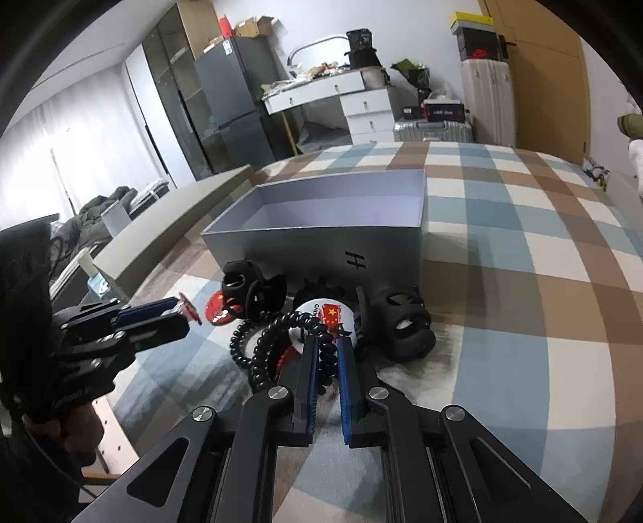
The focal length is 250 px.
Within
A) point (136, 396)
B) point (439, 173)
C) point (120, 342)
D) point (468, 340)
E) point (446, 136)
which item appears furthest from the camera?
point (446, 136)

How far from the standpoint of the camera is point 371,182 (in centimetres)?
21.1

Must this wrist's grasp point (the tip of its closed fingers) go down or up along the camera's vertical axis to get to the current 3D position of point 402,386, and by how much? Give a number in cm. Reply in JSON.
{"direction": "down", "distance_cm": 2.5}

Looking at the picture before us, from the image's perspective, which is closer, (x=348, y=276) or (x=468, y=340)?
(x=468, y=340)

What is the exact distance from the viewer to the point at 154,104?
69.51 inches

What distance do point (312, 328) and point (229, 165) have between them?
2661 mm

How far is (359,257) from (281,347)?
0.237 feet

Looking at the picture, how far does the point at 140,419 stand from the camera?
14.0 centimetres

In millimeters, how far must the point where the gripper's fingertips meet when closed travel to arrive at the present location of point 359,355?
20

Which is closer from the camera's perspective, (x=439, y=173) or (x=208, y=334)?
(x=208, y=334)

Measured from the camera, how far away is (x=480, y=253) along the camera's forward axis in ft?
0.615

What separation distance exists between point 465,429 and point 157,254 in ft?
1.365

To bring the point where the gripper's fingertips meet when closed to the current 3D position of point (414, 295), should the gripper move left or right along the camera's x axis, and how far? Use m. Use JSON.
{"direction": "right", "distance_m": 0.049}

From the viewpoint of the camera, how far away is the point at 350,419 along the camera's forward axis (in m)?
0.070

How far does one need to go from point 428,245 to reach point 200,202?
1.235ft

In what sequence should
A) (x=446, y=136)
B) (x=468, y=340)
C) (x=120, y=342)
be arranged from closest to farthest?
1. (x=120, y=342)
2. (x=468, y=340)
3. (x=446, y=136)

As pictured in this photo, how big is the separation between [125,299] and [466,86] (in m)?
1.967

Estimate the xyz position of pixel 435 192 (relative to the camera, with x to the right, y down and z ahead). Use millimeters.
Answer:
(136, -110, 282)

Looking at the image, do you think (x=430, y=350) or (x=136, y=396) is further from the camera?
(x=136, y=396)

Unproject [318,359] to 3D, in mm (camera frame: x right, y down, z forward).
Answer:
(-5, 35, 105)

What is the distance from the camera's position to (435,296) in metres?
0.169

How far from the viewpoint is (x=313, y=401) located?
0.253 ft

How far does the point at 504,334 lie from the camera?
0.129 m

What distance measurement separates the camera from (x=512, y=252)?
17.7 cm

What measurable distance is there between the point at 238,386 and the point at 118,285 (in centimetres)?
27.8

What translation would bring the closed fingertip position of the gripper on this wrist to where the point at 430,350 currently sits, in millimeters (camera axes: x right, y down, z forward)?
(57, 4, 2)

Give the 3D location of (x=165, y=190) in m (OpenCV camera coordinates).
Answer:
(-1.192, -0.648, 1.435)
